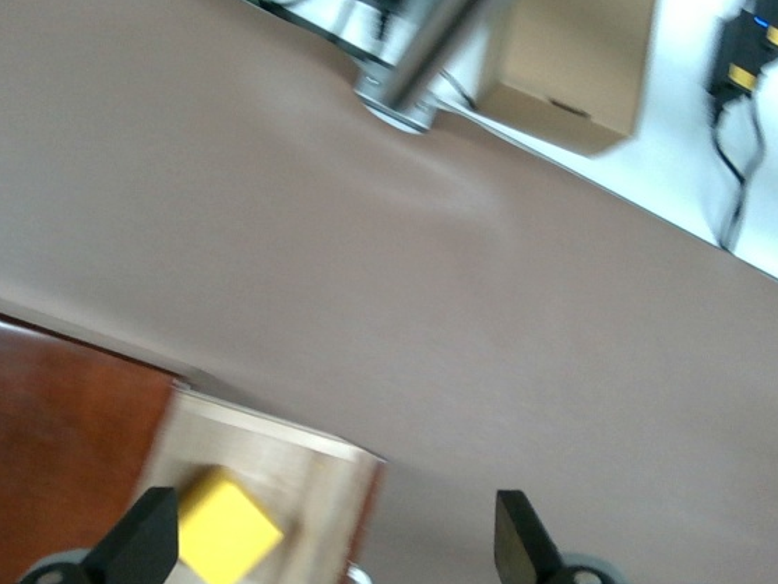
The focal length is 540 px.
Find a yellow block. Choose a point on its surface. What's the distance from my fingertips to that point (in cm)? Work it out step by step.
Where the fingertips would meet: at (336, 518), depth ≈ 16.4 cm
Yellow block: at (228, 534), depth ≈ 33.1 cm
Forward = object depth − fingertip depth = 33.1 − 16.4 = 16.7 cm
Right of the fingertips ≈ -7.7 cm
Down from the fingertips ≈ 7.4 cm
Straight-line distance = √(forward² + right² + down²) = √(16.7² + (-7.7)² + 7.4²) = 19.8 cm
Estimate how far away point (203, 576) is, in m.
0.326
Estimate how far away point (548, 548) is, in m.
0.118
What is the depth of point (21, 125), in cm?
46.2
